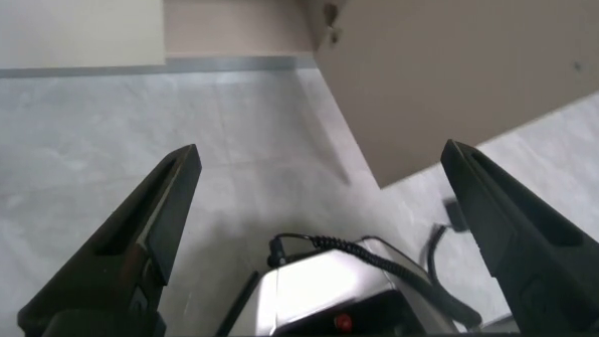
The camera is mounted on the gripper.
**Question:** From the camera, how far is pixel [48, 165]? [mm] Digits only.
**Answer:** 657

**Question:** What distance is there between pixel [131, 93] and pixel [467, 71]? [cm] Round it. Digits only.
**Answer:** 70

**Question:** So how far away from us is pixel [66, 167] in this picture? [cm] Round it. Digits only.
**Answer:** 67

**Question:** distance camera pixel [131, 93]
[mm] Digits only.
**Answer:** 758

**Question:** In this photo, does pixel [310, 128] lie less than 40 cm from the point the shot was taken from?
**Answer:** no

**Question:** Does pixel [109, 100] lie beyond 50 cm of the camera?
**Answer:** yes

